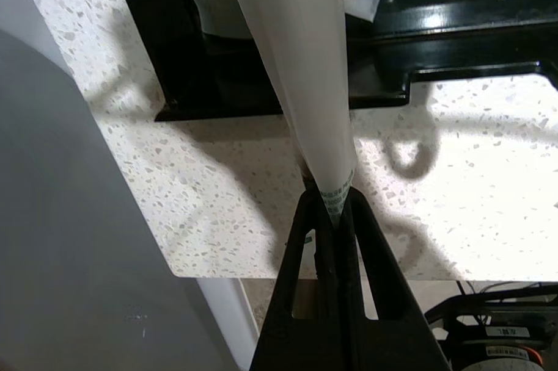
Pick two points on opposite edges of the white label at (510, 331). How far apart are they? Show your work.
Physical span ~ 4.1 cm
Edge pixels: (486, 331), (528, 331)
Span in the image = 528 - 486 = 42 px
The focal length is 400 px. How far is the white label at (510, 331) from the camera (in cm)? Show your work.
Depth = focal length * physical span / span in the image = 400 * 4.1 / 42 = 39.0 cm
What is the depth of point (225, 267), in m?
0.27
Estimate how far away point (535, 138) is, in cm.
18.2
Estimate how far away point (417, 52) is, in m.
0.14
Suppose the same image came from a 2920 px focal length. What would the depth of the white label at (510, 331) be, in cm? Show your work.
Depth = focal length * physical span / span in the image = 2920 * 4.1 / 42 = 285.0 cm
